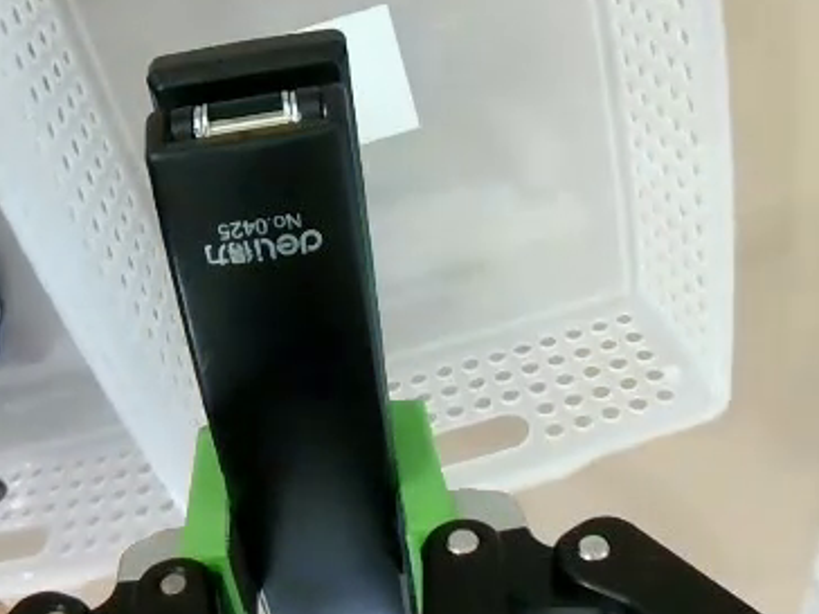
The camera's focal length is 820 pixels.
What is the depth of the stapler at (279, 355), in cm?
11.4
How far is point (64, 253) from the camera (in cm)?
24.3
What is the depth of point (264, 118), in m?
0.11
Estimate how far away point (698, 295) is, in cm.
28.1
